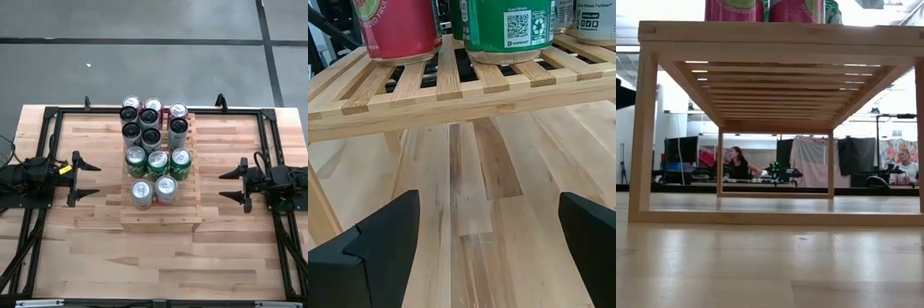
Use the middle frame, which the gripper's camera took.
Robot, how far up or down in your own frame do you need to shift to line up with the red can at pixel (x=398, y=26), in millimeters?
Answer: 73 mm up.
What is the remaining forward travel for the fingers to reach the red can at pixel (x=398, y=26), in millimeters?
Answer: 136 mm.
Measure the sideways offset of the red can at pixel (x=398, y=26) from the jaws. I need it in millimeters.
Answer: 66 mm left.
